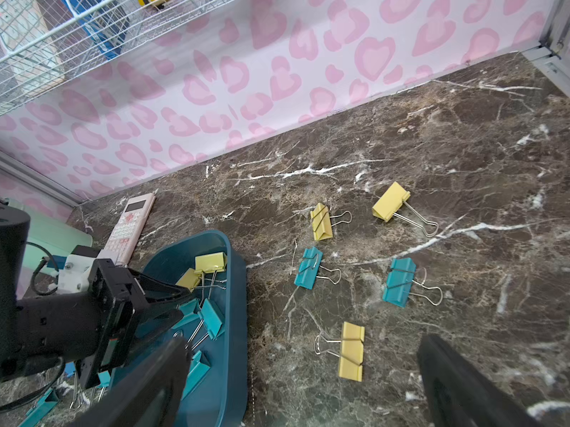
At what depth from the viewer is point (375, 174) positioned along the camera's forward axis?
37.4cm

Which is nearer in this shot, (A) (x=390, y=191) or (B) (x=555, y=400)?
(B) (x=555, y=400)

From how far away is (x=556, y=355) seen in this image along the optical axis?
0.200 metres

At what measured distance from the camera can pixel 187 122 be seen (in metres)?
0.565

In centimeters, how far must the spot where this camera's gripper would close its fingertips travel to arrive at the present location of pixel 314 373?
21.8

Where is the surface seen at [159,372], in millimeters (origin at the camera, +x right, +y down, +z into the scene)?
(-40, 48, 80)

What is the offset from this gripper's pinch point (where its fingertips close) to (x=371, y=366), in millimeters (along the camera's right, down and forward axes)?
(88, 104, 160)

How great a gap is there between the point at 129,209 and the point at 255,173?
326 millimetres

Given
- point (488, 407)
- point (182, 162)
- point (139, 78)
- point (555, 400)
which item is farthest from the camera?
point (182, 162)

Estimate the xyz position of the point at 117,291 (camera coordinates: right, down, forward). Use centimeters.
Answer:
(-16.0, 6.9, 24.0)

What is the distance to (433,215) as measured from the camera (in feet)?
1.001

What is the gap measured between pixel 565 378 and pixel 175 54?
0.661m

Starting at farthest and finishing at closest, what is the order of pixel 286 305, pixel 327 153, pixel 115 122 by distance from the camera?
pixel 115 122, pixel 327 153, pixel 286 305

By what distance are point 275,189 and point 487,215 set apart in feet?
1.040

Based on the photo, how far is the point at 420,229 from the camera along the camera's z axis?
30.5 centimetres

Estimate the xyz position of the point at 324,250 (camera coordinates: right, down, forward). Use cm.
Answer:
(5.8, 5.0, 34.6)

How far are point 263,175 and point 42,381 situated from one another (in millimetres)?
513

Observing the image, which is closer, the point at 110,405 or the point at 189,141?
the point at 110,405

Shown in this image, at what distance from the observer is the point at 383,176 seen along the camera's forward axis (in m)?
0.366

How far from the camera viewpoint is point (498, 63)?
1.254 feet

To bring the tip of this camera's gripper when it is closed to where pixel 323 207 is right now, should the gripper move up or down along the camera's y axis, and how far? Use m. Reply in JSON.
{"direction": "up", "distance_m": 0.059}

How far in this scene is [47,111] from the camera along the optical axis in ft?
1.835

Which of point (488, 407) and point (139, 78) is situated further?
point (139, 78)

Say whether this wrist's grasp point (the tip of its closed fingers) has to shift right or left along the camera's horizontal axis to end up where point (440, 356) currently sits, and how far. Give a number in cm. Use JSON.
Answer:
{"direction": "right", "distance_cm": 4.6}

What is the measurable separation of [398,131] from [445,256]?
0.218 meters

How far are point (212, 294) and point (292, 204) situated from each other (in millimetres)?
186

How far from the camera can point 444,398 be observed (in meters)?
0.078
